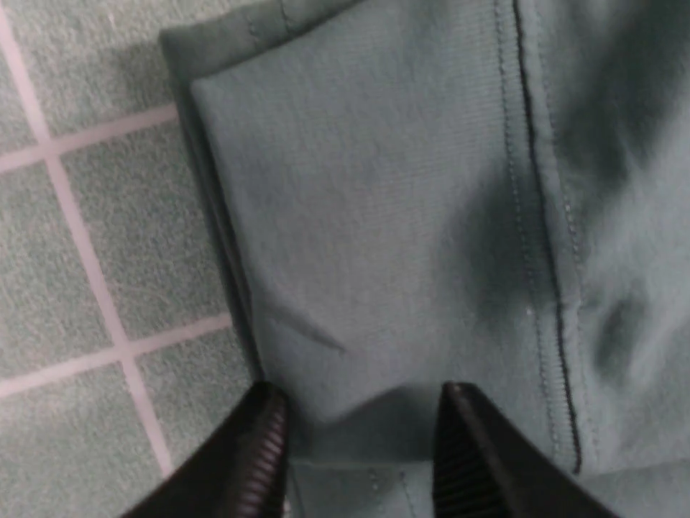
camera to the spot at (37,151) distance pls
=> ~4.7in.
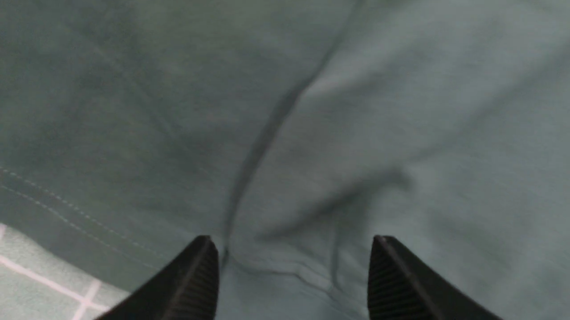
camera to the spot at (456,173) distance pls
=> ~5.4in.
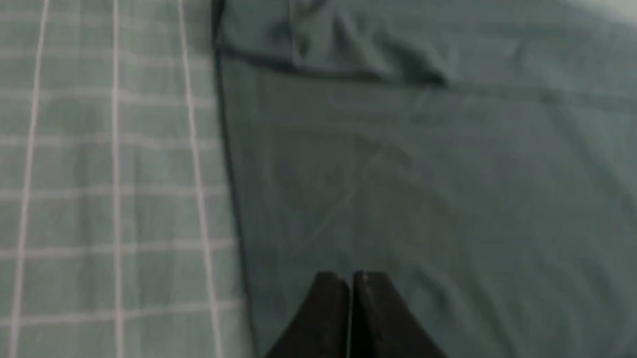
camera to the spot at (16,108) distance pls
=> ~15.5in.
